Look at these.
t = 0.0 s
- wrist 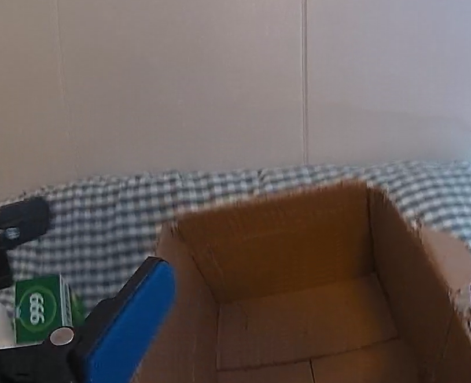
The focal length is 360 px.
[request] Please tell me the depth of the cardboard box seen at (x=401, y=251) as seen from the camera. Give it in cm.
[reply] 29.1
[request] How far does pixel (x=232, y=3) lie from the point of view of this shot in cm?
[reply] 47.2
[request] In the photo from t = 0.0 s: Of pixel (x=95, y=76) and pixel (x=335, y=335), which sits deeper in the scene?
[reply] pixel (x=95, y=76)
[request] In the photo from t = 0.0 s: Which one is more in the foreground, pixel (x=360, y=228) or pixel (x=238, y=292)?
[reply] pixel (x=360, y=228)
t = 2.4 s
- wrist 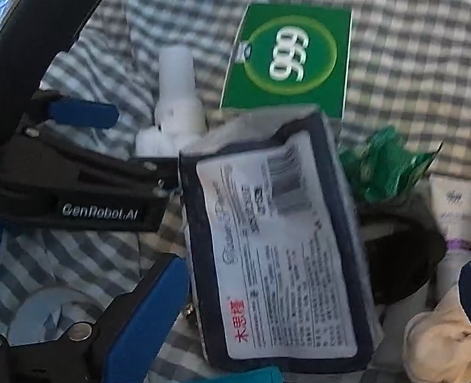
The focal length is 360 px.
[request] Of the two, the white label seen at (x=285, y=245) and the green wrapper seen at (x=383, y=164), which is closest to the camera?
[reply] white label
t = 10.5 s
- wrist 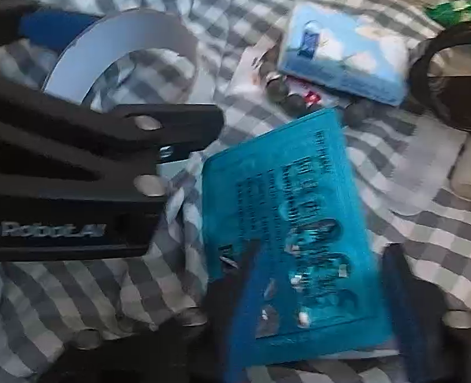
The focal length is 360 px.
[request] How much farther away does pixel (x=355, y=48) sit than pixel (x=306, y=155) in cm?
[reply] 3.4
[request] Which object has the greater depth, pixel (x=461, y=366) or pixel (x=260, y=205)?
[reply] pixel (x=260, y=205)
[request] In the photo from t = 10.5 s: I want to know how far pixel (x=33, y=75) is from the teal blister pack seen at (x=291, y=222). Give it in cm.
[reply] 15.6
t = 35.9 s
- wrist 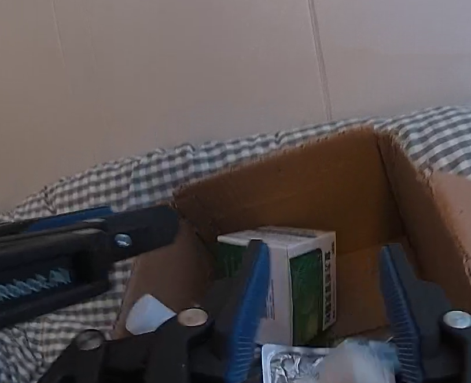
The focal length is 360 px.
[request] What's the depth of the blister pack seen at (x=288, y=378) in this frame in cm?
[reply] 22.2
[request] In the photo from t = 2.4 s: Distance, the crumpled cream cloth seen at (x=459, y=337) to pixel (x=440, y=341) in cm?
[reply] 1.0
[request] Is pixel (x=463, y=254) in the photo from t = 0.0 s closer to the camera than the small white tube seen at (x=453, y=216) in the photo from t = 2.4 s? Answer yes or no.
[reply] No
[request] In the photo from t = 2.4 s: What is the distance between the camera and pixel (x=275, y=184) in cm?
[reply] 16.0
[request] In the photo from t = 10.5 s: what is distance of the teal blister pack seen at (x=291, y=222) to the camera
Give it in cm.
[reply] 13.2
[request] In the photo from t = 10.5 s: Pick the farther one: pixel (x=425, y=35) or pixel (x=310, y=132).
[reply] pixel (x=425, y=35)
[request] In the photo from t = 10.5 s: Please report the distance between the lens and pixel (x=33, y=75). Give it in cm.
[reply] 16.7
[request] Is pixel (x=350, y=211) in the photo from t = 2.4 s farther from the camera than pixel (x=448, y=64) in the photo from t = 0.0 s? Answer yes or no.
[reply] No
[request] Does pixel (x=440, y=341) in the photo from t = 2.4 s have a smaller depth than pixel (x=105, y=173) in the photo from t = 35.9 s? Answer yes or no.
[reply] Yes
